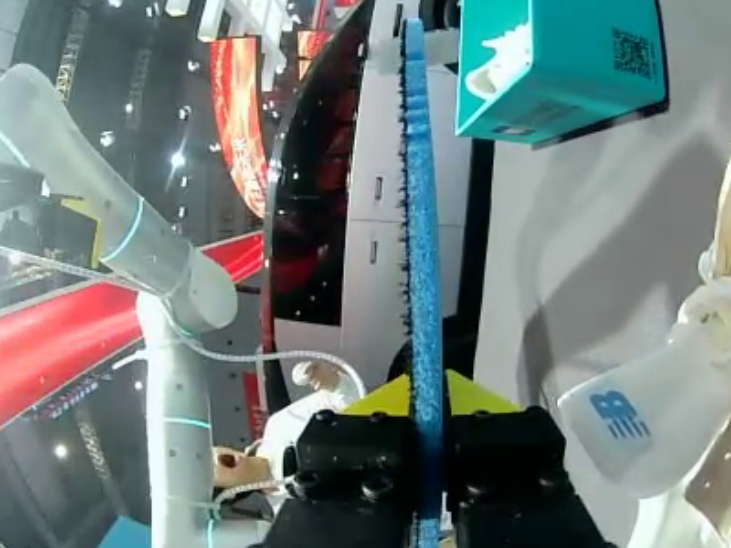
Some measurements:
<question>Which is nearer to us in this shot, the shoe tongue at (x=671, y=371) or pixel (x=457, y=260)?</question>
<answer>The shoe tongue at (x=671, y=371).</answer>
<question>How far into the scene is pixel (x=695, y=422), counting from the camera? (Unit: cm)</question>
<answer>10 cm.</answer>
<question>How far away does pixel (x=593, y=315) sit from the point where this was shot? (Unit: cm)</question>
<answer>39 cm.</answer>
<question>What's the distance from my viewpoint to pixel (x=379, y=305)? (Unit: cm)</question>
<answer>263 cm.</answer>
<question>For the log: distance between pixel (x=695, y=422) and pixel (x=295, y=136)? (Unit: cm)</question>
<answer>270 cm.</answer>
